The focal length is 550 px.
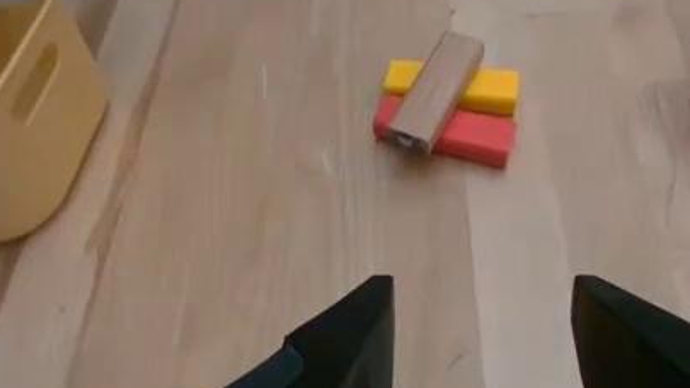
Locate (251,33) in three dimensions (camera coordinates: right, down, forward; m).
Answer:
(-0.060, -0.106, 0.377)

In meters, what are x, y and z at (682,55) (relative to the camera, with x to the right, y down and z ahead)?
(0.205, -0.085, 0.310)

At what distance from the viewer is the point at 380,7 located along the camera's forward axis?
1.220ft

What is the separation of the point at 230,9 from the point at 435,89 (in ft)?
0.58

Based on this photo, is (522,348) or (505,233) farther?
(505,233)

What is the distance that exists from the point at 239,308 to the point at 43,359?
0.304ft

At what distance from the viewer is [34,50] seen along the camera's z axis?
0.927 ft

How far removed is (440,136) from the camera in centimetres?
28.9

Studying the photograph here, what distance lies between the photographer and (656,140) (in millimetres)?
281

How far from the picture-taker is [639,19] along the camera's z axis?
0.33 m

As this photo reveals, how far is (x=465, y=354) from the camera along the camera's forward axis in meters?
0.24

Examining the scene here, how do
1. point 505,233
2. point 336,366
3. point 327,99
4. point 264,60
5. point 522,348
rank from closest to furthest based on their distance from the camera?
point 336,366 → point 522,348 → point 505,233 → point 327,99 → point 264,60

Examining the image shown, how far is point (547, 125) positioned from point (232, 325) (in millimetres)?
197

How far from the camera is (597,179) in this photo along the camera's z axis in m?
0.28

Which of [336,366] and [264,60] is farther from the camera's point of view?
[264,60]

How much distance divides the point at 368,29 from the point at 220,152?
0.12 metres

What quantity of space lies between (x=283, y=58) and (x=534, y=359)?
237mm

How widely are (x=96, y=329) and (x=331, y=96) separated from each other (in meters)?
0.17

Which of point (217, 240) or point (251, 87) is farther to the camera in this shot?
point (251, 87)

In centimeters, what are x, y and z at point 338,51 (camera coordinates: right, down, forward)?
(-0.3, -9.0, 35.5)

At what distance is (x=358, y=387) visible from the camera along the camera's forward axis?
0.245ft

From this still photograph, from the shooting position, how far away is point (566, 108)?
0.993ft

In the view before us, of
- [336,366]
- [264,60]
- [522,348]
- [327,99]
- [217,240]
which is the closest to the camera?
[336,366]
